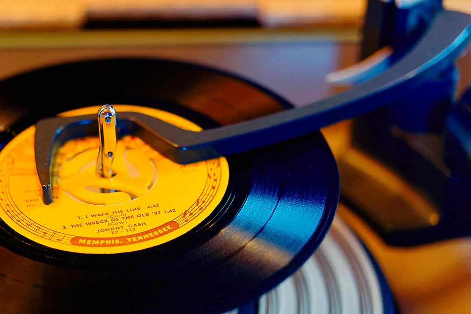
Next, the distance between the record center hole @ (114, 186) and the vinyl record @ (153, 225).
a: 2.8 cm
b: 4.2 cm
Answer:
a
Tell me the distance between the camera and the record center hole @ (114, 186).
a: 74.7 cm
b: 52.6 cm
c: 26.1 cm
d: 37.0 cm
Answer:
d
Tell me the actual length of the record center hole @ (114, 186).
a: 1.0 cm
b: 0.5 cm
c: 1.9 cm
d: 3.8 cm
Answer:
d
